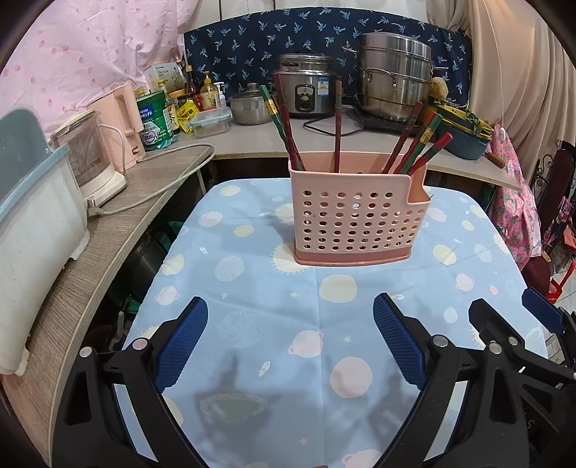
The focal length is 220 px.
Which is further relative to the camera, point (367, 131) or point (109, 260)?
point (367, 131)

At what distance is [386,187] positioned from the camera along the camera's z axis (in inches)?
8.84

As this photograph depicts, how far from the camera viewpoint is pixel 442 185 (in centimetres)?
63.5

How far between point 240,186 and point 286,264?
0.832 ft

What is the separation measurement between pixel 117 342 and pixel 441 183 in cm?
108.5

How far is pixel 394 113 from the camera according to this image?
1.982ft

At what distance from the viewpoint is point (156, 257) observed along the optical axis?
1.663ft

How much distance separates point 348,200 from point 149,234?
49.3cm

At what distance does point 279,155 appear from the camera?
538 millimetres

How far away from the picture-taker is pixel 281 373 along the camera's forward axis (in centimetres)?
20.7

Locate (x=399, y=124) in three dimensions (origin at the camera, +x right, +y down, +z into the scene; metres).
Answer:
(0.375, -0.371, 0.618)

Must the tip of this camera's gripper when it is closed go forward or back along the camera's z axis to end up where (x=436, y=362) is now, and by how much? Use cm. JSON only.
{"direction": "back", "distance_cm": 7.6}

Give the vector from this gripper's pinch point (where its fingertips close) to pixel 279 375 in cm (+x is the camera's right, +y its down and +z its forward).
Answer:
(-1.0, 11.9, 7.4)

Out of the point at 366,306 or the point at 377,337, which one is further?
the point at 366,306

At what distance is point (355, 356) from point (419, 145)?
0.24 m

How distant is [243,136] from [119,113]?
39.7 cm

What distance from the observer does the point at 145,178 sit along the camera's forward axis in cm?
43.1

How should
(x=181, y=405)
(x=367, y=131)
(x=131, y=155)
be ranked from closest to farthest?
(x=181, y=405) < (x=131, y=155) < (x=367, y=131)

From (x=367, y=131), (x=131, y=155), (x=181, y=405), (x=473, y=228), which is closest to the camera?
(x=181, y=405)

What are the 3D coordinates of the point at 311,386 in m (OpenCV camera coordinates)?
(0.024, 0.162, 0.193)

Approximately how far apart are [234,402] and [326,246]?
225mm

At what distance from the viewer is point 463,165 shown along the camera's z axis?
0.51 meters

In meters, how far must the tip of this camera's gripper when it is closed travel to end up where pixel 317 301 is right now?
0.15

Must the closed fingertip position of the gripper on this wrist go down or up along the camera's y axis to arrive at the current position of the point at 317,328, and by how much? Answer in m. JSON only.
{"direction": "down", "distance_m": 0.077}

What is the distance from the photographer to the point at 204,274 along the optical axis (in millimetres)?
310

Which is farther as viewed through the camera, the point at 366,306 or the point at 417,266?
the point at 417,266

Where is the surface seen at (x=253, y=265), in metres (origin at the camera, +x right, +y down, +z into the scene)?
(-0.051, 0.047, 0.319)
